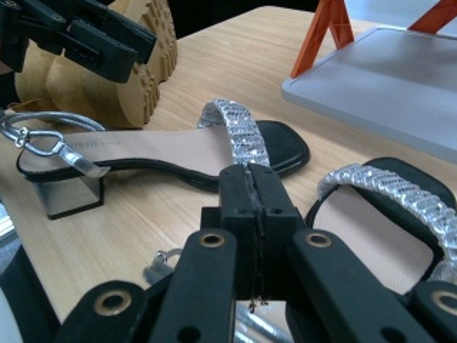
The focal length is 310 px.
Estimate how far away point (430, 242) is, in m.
0.190
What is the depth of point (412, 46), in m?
0.422
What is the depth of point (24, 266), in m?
0.309
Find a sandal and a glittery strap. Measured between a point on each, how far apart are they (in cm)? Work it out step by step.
Sandal: at (192, 153), depth ≈ 28.3 cm
Glittery strap: at (367, 177), depth ≈ 20.0 cm
Offset in the image plane ≈ 12.2 cm
Depth offset = 28.3 - 20.0 = 8.3 cm
Straight-line distance = √(offset in the image plane² + depth offset²) = √(12.2² + 8.3²) = 14.8 cm
